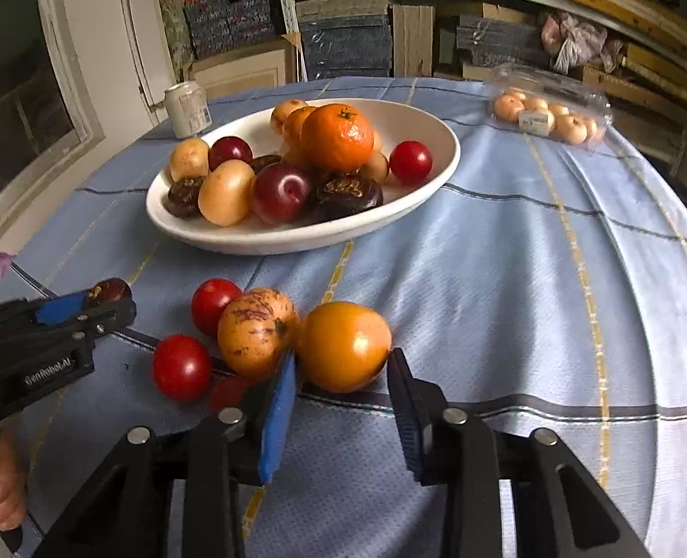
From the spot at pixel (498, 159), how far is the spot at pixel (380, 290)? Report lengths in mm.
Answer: 195 mm
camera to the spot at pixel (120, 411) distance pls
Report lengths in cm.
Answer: 13 cm
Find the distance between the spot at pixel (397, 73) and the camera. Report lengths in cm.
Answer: 108 cm
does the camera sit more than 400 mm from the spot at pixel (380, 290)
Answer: no
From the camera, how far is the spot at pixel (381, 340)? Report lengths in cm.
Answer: 12 cm
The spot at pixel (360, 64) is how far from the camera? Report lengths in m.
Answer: 1.08 m
